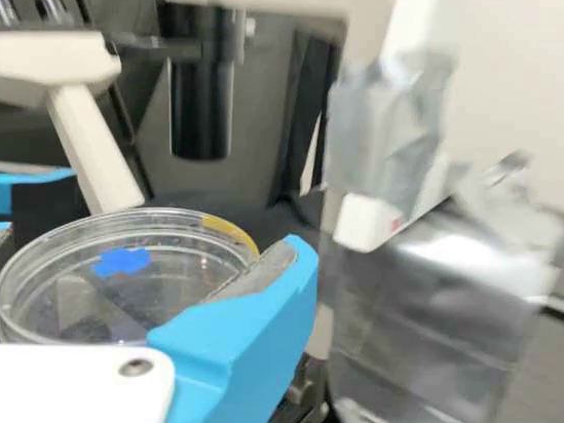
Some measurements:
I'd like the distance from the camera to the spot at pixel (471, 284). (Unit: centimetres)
I'd say 20.4 centimetres.
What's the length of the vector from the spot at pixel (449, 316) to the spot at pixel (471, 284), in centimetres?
I'd say 2.1 centimetres.
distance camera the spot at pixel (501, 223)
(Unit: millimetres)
About 236 millimetres.
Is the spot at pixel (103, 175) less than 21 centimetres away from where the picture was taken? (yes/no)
No
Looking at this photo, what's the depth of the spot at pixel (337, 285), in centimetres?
Roughly 25.0 centimetres.
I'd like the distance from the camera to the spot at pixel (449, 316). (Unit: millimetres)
About 214 millimetres.
